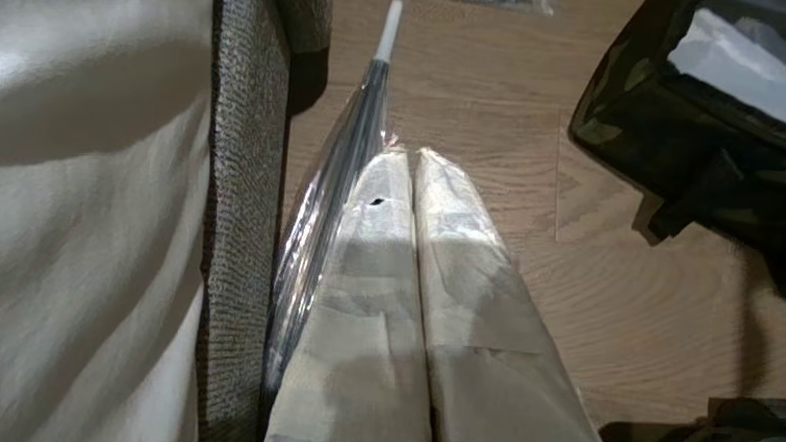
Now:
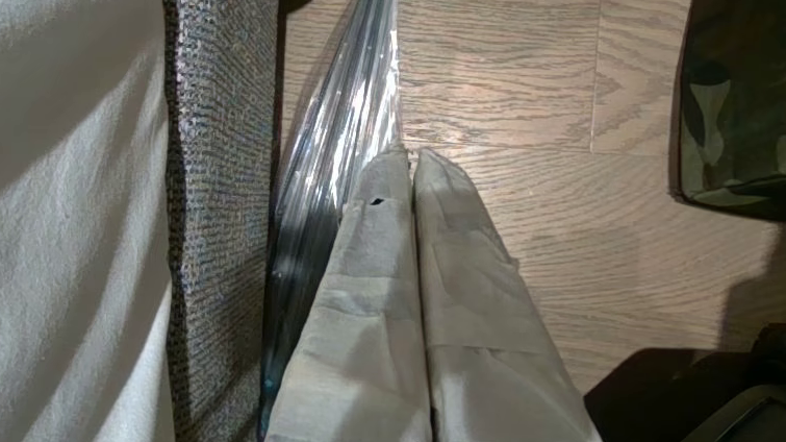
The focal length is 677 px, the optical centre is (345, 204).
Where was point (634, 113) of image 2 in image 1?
[592, 207]
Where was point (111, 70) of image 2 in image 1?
[182, 99]
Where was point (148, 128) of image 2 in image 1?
[199, 151]
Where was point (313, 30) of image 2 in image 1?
[314, 131]
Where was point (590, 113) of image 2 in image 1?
[554, 206]
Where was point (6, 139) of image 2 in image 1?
[127, 116]
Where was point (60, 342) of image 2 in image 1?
[142, 271]
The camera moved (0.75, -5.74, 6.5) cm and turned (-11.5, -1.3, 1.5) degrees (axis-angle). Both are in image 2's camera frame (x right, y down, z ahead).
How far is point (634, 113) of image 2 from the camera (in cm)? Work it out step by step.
Same point in image 1: (592, 207)
Lens distortion: small
Corrected for the turn = (592, 207) rotated by (11.5, 1.3, -1.5) degrees = (613, 62)
Disparity in y = 62 - 113 = -51 px
Pixels from centre = 62 - 204 = -142 px
Depth = (focal length · move down - pixels from centre · move ahead) / disparity = (677 · (-5.74) - (-142) · 6.5) / (-51) = (-3885.98 - (-923)) / (-51) = -2962.98 / (-51) = 58.1 cm
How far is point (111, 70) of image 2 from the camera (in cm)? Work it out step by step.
Same point in image 1: (182, 99)
Lens distortion: small
Corrected for the turn = (182, 99) rotated by (11.5, 1.3, -1.5) degrees = (185, -41)
Disparity in y = -41 - 70 = -111 px
Pixels from centre = -41 - 204 = -245 px
Depth = (focal length · move down - pixels from centre · move ahead) / disparity = (677 · (-5.74) - (-245) · 6.5) / (-111) = (-3885.98 - (-1592.5)) / (-111) = -2293.48 / (-111) = 20.7 cm
